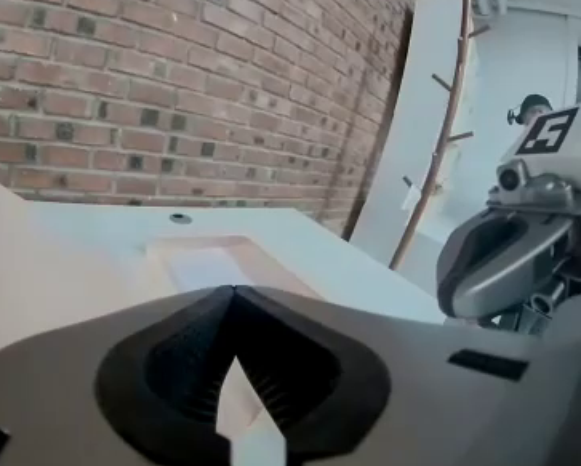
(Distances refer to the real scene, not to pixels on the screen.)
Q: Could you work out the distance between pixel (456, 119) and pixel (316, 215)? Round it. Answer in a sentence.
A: They're about 96 centimetres apart.
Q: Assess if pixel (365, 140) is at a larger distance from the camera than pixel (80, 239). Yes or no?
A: yes
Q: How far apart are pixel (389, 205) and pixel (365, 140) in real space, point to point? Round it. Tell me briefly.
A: roughly 35 centimetres
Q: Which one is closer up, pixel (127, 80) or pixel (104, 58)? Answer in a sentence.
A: Pixel (104, 58) is closest.
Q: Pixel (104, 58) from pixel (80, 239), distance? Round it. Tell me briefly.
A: Close to 38 centimetres.
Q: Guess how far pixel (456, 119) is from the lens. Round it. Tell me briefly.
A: Looks like 116 centimetres.
